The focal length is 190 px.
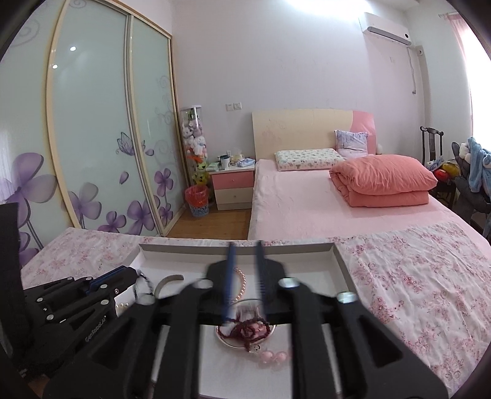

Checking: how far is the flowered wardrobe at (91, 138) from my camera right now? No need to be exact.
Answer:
approximately 0.9 m
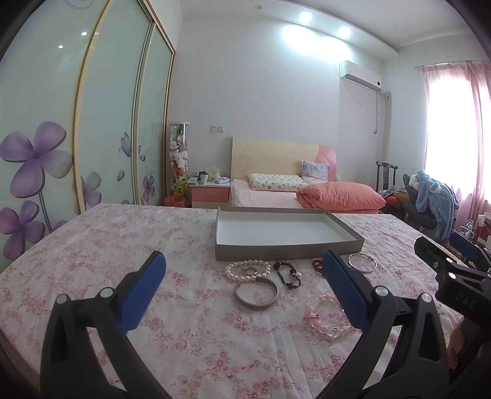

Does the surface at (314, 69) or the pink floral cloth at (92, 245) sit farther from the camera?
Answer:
the surface at (314, 69)
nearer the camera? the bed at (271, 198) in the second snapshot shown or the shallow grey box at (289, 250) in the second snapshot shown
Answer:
the shallow grey box
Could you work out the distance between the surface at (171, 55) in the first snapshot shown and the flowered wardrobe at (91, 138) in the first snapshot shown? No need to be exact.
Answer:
approximately 1.6 m
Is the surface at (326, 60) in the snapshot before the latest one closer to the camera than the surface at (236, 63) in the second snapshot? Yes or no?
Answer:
yes
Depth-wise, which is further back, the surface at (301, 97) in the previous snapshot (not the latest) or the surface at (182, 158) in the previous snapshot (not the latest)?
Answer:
the surface at (182, 158) in the previous snapshot (not the latest)
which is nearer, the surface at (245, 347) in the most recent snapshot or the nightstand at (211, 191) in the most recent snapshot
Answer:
the surface at (245, 347) in the most recent snapshot
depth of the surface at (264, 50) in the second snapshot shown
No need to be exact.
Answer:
approximately 2.0 m
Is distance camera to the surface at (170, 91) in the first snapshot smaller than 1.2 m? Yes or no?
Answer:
no
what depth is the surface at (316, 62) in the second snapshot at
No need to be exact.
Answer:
approximately 2.1 m
